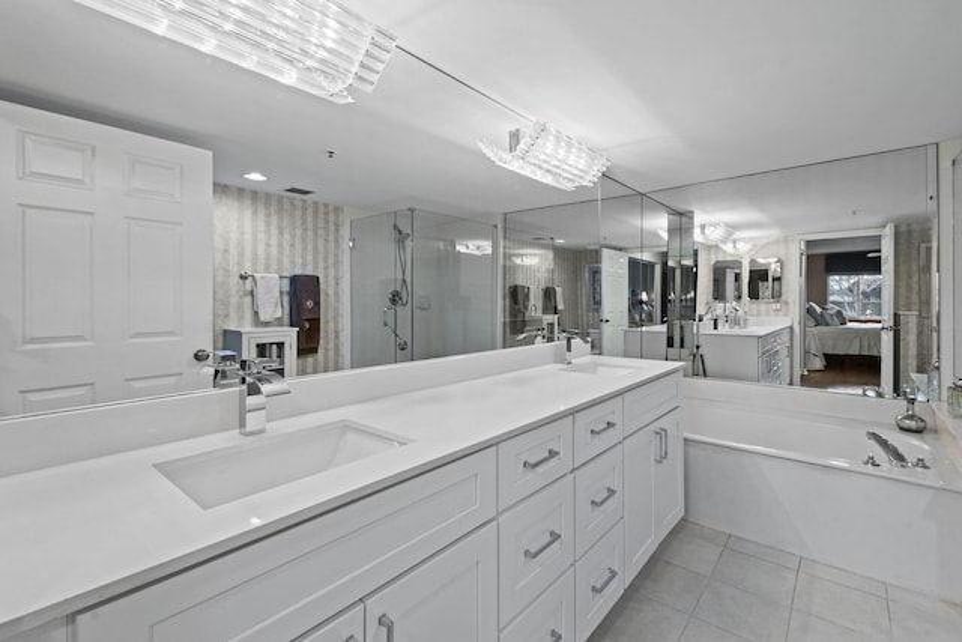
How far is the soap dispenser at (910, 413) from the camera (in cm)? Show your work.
Edges: (910, 389), (910, 433)
True size ≈ 24.5 cm
Size in the image = 433 − 389 = 44 px
Focal length ≈ 450 px
Depth = focal length × true size ÷ size in the image = 450 × 24.5 ÷ 44 = 250.6 cm
